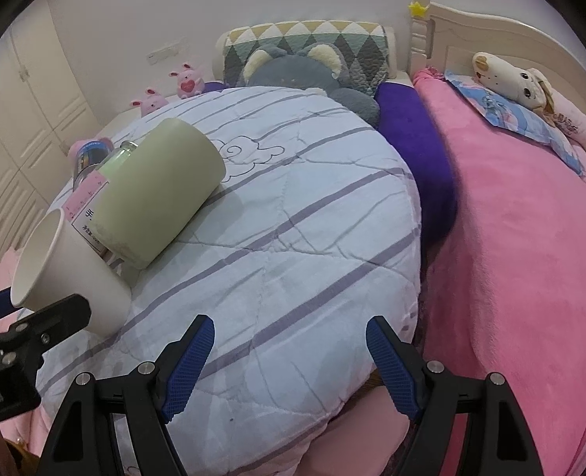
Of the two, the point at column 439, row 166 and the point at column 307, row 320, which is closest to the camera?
the point at column 307, row 320
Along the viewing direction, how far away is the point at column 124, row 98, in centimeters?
about 118.8 cm
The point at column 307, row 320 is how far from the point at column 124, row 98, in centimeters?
about 190.2 cm
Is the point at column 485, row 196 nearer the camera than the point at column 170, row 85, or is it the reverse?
the point at column 485, row 196
